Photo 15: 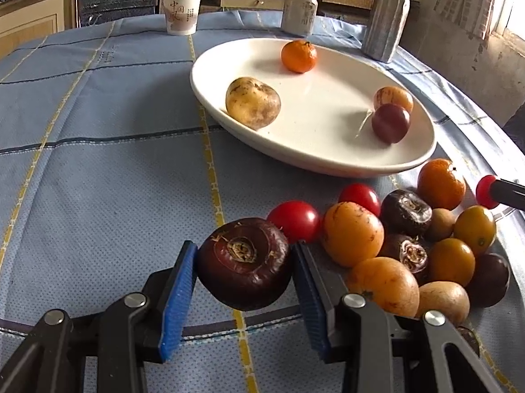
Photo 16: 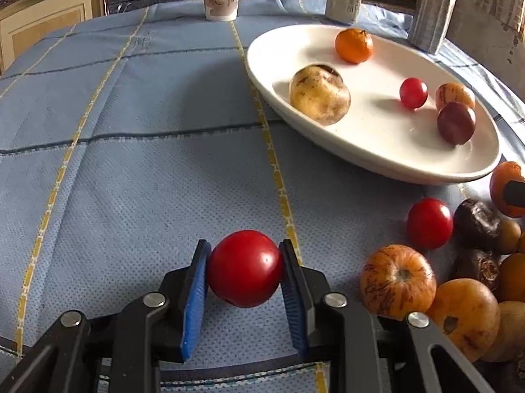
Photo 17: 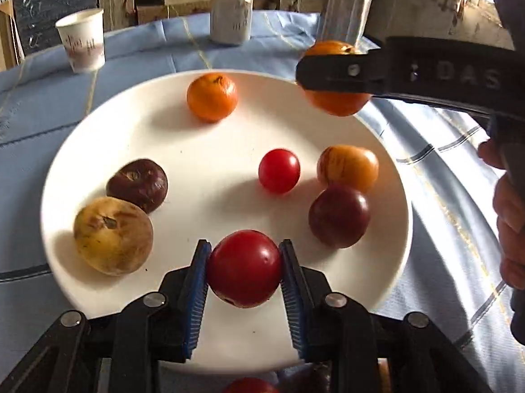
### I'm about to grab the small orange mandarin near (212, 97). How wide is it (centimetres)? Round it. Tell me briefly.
Roughly 5 cm.

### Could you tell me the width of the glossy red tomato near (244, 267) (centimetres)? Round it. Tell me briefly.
Around 3 cm across.

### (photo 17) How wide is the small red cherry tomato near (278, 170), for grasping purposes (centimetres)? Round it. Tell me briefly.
Close to 3 cm.

